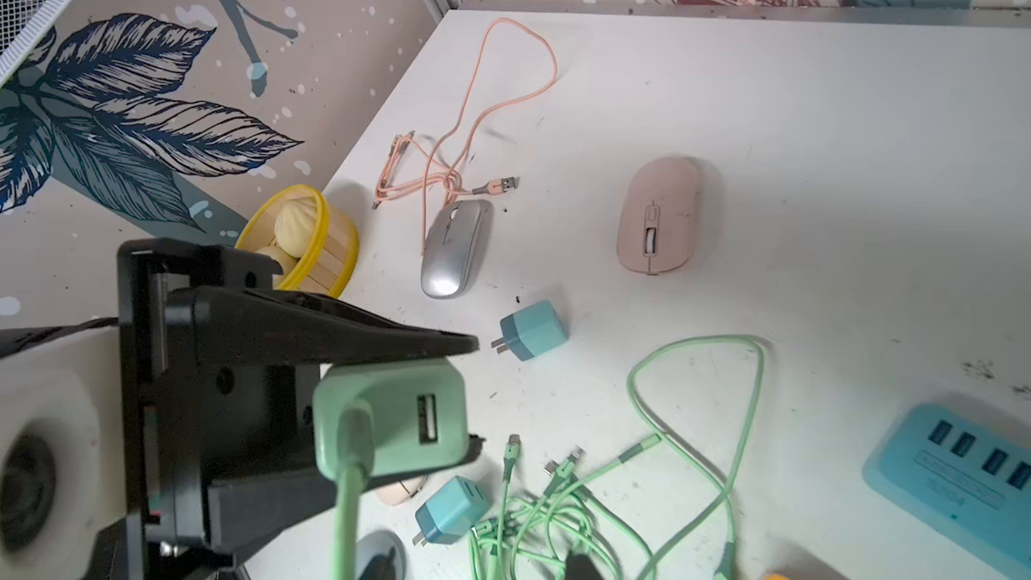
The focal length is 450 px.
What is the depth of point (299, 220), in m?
0.541
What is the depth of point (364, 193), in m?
0.620
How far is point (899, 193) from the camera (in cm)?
31.5
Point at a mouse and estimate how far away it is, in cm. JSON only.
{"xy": [656, 222], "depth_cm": 35.9}
